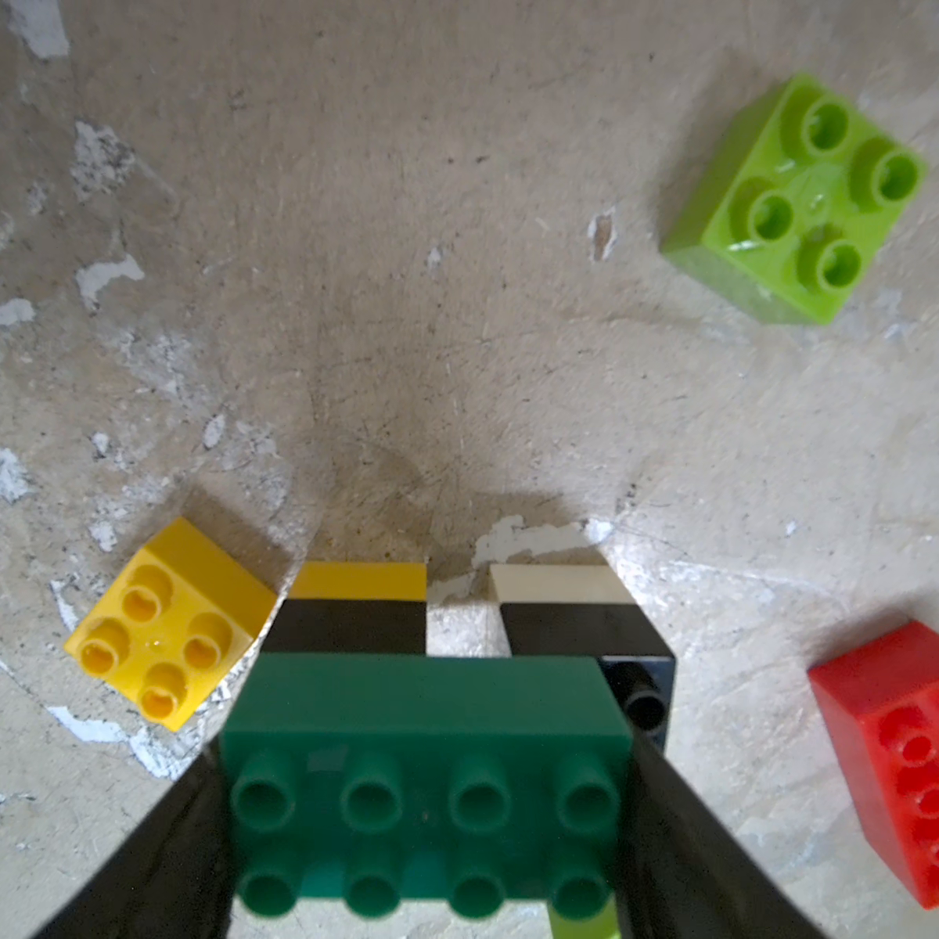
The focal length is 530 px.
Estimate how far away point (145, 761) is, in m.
0.149
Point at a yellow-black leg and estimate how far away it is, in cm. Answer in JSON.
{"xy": [351, 620], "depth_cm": 10.8}
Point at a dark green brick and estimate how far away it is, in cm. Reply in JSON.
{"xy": [419, 780], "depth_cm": 7.6}
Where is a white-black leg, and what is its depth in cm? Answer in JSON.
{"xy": [574, 631], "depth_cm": 10.8}
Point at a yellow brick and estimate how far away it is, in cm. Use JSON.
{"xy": [168, 620], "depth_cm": 11.8}
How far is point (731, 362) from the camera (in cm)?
12.6
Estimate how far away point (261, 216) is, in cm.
11.7
